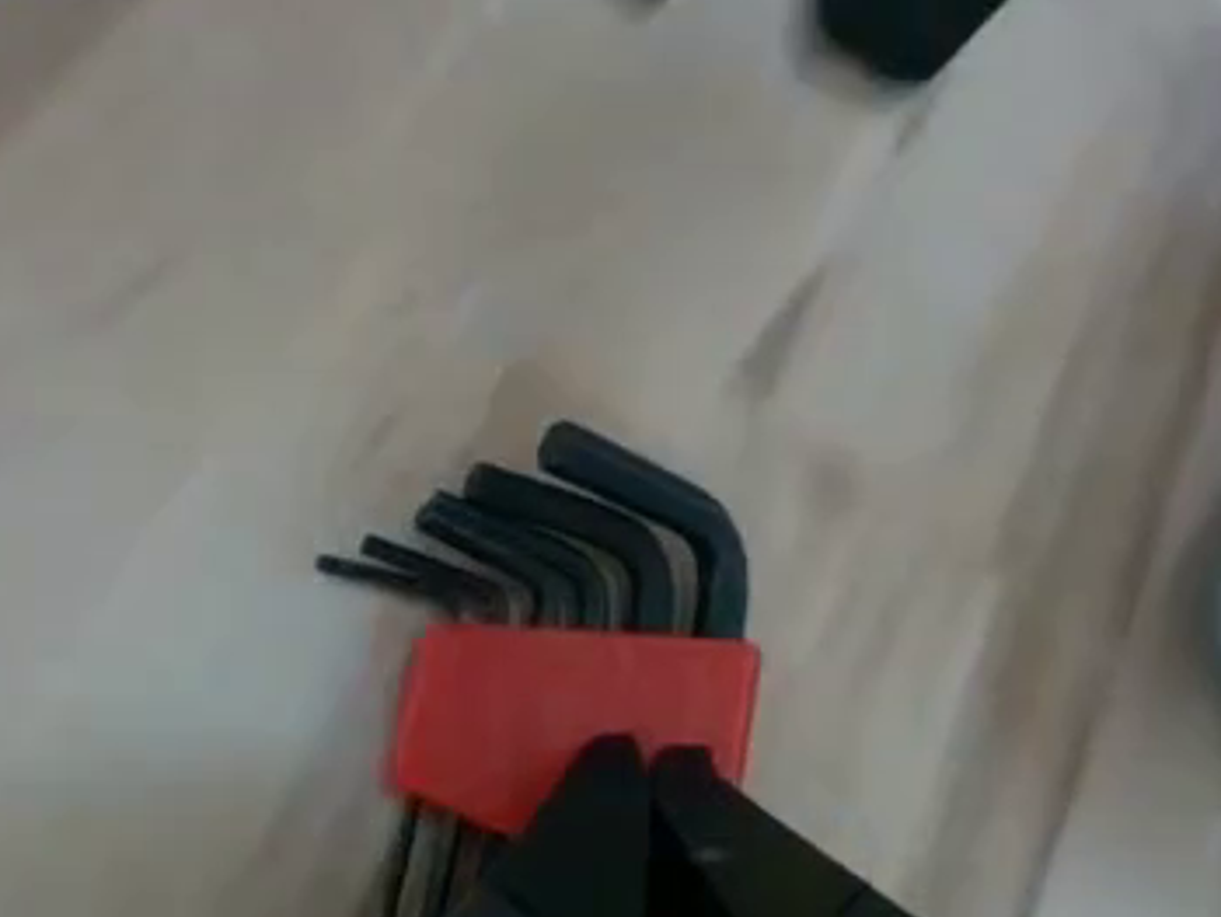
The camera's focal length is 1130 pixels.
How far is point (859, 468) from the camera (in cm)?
12.7
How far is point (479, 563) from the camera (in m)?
0.11
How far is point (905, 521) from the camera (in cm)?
12.8
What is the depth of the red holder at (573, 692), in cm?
10.5
